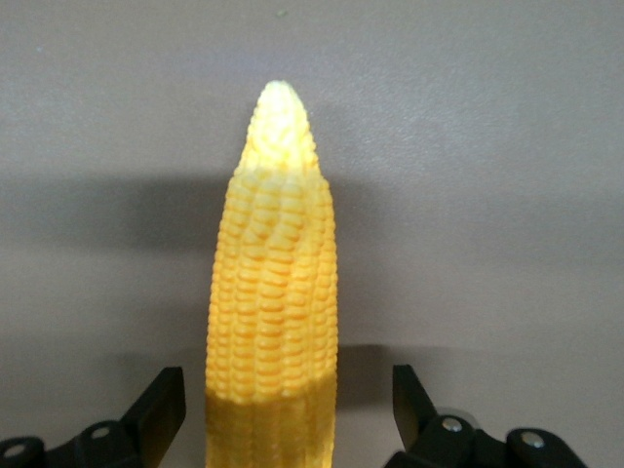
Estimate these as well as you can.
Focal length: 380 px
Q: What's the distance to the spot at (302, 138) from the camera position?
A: 12.7 centimetres
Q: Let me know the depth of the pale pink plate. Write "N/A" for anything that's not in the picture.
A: N/A
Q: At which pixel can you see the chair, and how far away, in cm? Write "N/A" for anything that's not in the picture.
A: N/A
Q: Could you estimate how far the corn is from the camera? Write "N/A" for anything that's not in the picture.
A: 11.9 centimetres
